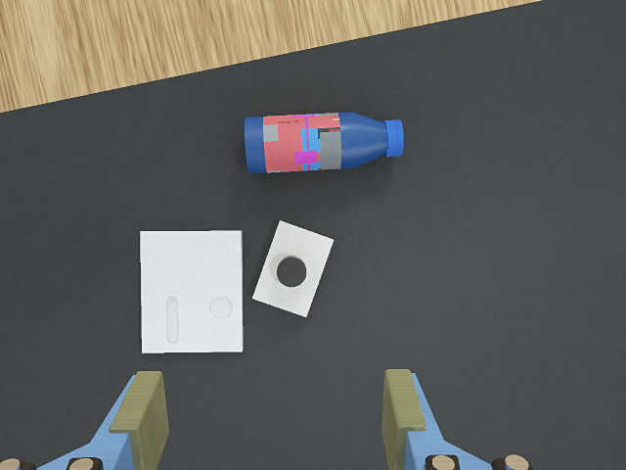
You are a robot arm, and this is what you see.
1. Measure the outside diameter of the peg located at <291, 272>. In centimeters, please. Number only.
2.4
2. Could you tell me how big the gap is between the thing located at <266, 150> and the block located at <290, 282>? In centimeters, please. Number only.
4.1
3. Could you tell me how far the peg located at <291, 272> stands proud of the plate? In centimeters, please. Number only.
2.2
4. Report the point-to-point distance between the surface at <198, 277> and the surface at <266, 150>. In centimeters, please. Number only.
12.8
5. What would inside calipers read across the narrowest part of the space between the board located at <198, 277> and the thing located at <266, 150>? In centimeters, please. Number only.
5.1
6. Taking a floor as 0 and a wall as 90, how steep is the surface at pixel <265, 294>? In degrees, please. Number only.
0
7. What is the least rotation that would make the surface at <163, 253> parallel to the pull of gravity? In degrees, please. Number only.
90
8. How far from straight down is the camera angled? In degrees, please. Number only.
2
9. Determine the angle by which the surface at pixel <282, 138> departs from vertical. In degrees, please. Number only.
87
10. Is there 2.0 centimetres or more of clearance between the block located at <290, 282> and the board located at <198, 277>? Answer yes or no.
No.
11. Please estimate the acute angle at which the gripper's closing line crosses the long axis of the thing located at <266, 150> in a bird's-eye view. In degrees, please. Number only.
3
